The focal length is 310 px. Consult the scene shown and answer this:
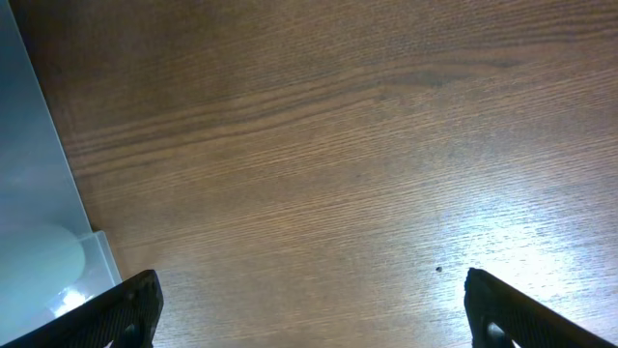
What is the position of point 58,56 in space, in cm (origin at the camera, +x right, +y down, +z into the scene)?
(-20.2, -9.5, 25.3)

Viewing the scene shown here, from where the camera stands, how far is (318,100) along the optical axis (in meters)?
0.243

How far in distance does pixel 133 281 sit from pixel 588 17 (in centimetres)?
31.2

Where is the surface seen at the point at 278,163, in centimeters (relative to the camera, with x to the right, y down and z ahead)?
(-2.2, -0.7, 25.4)

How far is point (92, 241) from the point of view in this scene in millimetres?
274

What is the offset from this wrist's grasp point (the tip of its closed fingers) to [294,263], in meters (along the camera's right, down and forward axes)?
(-0.010, 0.042, 0.174)

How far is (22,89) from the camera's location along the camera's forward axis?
25.8 cm

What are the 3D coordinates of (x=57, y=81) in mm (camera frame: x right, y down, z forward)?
(-206, -76, 256)

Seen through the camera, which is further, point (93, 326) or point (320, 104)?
point (320, 104)

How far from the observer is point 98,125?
260 millimetres

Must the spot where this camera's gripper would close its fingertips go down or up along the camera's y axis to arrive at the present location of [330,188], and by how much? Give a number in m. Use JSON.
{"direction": "up", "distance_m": 0.022}

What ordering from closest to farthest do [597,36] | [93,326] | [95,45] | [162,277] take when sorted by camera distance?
[93,326] < [597,36] < [95,45] < [162,277]

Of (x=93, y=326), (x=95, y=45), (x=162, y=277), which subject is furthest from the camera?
(x=162, y=277)

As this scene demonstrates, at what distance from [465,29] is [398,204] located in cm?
13.9

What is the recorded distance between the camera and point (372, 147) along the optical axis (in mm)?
246

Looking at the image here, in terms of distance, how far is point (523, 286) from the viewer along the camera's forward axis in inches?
10.12

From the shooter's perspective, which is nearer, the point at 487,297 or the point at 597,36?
the point at 487,297

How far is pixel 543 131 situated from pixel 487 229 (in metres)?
0.085

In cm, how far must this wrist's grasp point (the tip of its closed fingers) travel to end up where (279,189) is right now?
16.6

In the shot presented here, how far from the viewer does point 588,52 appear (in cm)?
22.3

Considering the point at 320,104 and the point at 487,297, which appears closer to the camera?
the point at 487,297

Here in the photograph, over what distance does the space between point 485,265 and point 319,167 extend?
159 millimetres

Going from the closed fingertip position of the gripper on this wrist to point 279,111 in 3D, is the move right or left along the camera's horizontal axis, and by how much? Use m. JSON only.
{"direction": "left", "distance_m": 0.021}

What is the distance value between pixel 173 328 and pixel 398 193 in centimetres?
23.8

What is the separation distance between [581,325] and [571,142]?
6.09 inches

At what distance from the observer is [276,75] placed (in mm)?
242

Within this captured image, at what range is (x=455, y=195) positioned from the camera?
248mm
